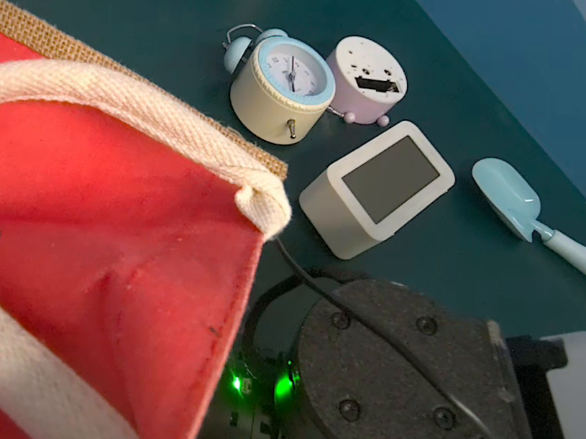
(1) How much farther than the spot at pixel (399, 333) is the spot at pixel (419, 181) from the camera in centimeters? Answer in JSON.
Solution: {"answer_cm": 30.2}
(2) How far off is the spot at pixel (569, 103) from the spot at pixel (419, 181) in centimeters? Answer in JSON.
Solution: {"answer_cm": 32.0}
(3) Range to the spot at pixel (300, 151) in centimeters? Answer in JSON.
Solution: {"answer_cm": 47.5}
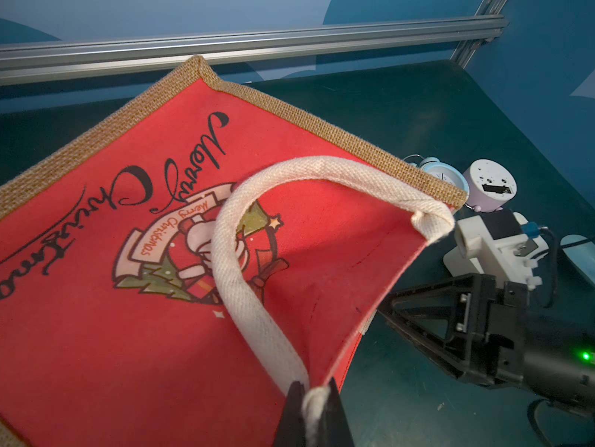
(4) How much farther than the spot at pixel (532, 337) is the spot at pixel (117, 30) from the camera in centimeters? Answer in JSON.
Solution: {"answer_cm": 24.4}
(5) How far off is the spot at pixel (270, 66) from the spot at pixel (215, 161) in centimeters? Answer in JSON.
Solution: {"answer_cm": 38.6}
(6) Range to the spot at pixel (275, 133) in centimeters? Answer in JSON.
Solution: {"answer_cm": 20.4}
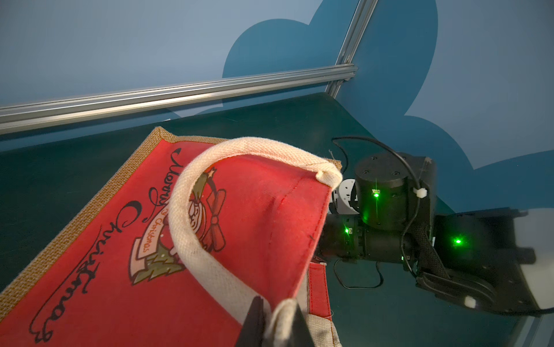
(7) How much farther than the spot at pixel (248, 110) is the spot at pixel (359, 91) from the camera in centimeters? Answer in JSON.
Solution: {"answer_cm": 10.2}
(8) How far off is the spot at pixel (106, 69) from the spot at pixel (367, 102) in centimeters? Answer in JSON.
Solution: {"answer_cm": 68.0}
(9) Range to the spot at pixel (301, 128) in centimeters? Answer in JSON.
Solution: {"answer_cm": 54.2}
